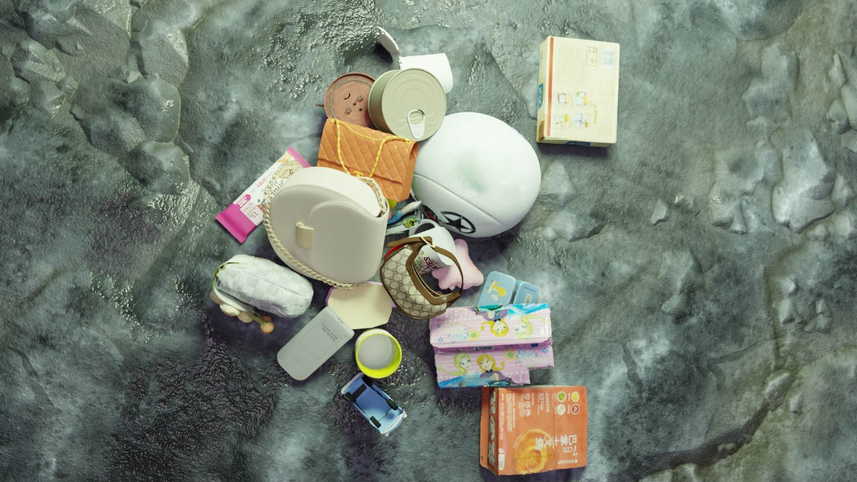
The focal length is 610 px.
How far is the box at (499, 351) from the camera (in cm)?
115.7
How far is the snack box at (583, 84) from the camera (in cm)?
124.9
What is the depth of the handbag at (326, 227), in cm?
110.2
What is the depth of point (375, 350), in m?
1.103
